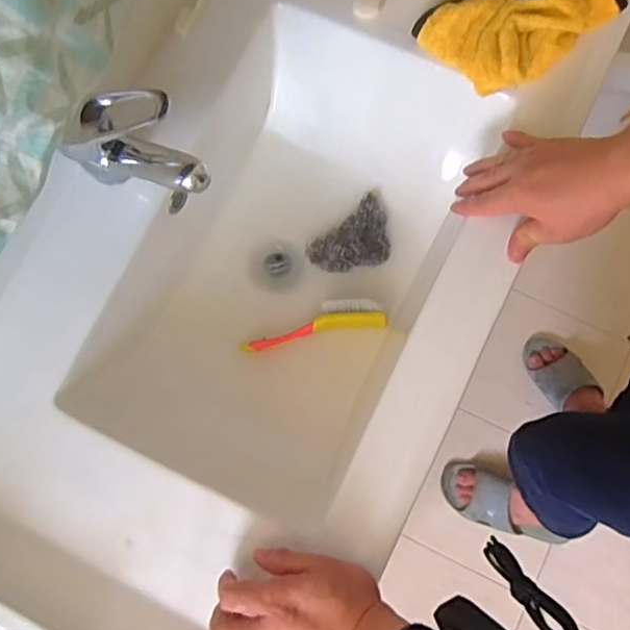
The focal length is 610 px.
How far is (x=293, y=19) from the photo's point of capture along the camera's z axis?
2.138 feet

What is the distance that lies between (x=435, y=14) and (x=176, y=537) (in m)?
0.561

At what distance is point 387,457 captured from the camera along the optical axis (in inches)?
22.85

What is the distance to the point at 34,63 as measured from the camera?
270mm

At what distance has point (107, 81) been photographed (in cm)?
62.6

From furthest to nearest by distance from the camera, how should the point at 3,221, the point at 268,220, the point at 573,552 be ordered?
1. the point at 573,552
2. the point at 268,220
3. the point at 3,221

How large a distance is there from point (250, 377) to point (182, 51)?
1.179 ft

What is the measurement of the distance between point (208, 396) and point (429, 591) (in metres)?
0.876

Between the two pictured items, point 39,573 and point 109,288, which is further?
point 109,288

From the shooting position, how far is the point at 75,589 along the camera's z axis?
554mm

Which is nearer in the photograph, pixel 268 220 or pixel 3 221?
pixel 3 221

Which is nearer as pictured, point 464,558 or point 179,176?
point 179,176

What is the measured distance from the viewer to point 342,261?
0.713 meters

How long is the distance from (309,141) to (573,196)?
1.123 feet

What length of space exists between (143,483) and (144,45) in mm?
434

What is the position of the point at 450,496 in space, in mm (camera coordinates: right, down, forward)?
(298, 396, 1335)

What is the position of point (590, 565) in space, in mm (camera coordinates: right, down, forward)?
(591, 537, 1295)

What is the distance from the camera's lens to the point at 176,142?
0.687m

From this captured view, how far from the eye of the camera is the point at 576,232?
1.629 ft

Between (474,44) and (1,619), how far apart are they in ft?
2.201

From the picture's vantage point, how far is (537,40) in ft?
1.873

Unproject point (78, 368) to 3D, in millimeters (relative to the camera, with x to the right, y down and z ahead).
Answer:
(-236, 53, 623)

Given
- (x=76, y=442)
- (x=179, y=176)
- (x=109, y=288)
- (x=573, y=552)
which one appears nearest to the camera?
(x=179, y=176)
